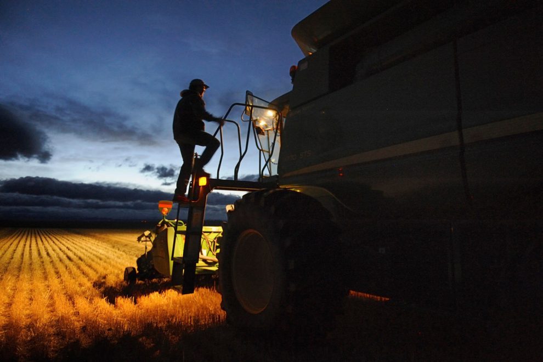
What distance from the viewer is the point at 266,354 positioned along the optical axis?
272cm

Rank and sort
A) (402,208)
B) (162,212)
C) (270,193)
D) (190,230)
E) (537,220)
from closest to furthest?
(537,220)
(402,208)
(270,193)
(190,230)
(162,212)

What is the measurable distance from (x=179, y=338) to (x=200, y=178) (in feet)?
5.64

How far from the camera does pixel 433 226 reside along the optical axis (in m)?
2.30

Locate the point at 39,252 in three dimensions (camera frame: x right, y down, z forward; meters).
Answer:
(-10.77, 3.33, 15.19)

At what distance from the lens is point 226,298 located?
325cm

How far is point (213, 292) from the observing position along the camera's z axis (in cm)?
526

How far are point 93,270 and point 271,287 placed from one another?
7.67 meters

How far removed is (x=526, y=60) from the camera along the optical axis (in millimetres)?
1825

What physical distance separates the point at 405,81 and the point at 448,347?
231 cm

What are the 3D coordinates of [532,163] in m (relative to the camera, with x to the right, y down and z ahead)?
(1.41, -0.10, 1.77)

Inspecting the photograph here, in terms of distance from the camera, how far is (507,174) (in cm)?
187

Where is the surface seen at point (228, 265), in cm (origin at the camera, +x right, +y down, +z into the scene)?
(-44, 86, 334)

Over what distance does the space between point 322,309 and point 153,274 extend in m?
4.66

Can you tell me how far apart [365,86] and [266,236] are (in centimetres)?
151

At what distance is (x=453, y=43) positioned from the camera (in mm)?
2221

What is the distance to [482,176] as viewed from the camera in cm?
197

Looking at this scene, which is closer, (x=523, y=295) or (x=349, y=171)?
(x=523, y=295)

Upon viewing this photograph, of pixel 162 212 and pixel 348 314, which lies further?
pixel 162 212

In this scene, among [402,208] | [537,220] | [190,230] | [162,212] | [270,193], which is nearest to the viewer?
[537,220]

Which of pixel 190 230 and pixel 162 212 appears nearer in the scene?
pixel 190 230

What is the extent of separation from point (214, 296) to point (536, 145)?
4.36 m

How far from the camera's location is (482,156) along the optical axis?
1.97m
